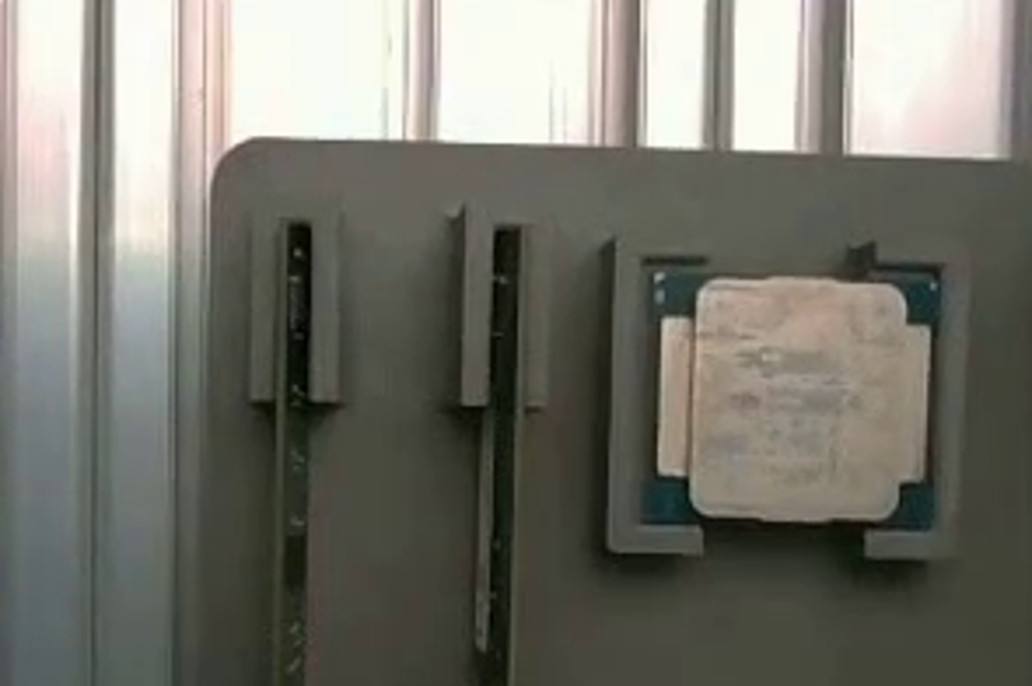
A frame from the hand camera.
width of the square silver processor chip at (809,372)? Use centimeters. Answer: 4.3 cm.
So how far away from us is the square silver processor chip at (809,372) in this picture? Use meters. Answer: 0.246 m.
